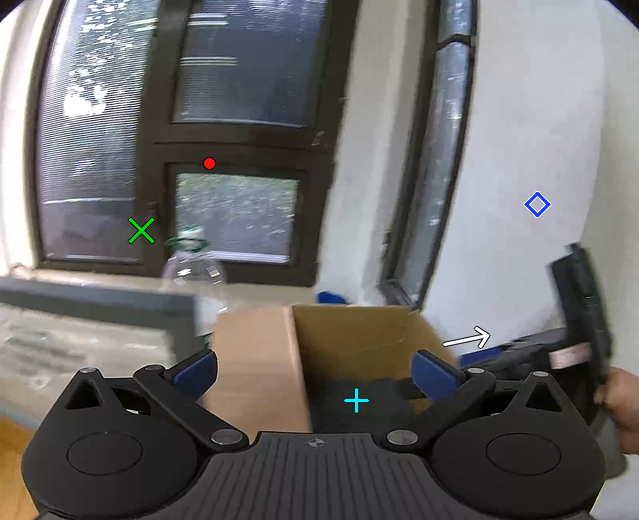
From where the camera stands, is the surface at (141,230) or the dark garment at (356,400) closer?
The dark garment at (356,400).

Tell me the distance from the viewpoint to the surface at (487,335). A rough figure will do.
17 in.

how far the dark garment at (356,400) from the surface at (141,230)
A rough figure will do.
38 in.

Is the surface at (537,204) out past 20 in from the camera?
No.

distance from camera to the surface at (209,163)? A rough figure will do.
37 in.

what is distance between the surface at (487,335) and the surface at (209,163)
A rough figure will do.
38 in.

